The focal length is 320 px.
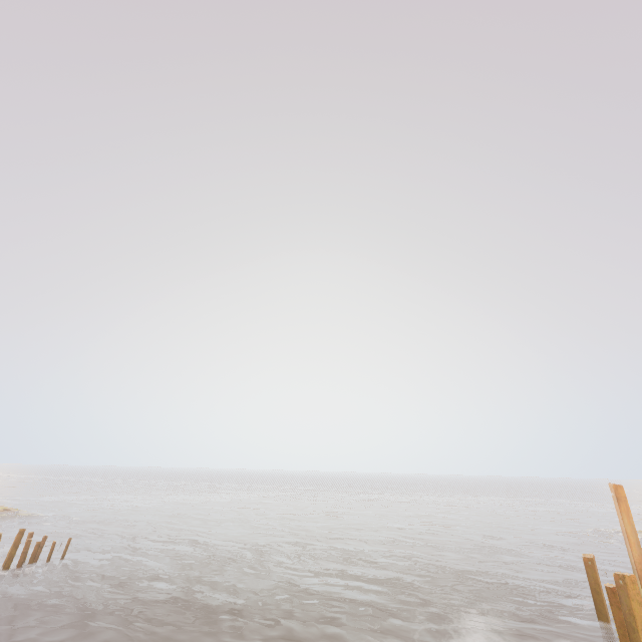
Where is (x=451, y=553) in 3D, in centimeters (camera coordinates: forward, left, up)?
(2762, -1127, -1998)

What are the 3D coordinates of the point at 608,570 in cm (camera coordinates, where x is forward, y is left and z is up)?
(2377, -2128, -1846)

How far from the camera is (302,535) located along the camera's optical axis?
1323 inches

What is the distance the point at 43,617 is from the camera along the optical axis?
14312mm

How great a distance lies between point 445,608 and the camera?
16.3 metres

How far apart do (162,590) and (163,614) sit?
347cm

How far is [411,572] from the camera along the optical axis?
22094mm

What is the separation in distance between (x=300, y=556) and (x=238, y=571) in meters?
5.98

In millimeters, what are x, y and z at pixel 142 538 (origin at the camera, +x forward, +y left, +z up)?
(30328, 16823, -20519)

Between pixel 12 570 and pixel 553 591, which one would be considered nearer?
pixel 553 591

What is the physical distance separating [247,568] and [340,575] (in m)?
6.43

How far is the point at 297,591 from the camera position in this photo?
1812 cm

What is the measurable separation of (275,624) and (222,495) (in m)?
75.0

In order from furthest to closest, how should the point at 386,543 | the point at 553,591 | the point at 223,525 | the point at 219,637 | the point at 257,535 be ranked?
the point at 223,525 > the point at 257,535 > the point at 386,543 > the point at 553,591 > the point at 219,637

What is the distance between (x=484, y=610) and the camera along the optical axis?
16.2 metres

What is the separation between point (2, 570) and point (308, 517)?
36.3 metres

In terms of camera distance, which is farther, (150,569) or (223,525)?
(223,525)

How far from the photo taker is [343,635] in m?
13.4

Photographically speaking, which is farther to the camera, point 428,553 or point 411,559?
point 428,553

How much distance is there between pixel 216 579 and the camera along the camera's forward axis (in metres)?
19.7

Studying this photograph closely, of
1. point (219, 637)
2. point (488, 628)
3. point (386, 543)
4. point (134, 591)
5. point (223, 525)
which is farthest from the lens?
point (223, 525)

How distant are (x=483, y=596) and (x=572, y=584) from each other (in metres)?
7.41

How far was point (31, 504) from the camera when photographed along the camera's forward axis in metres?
53.0
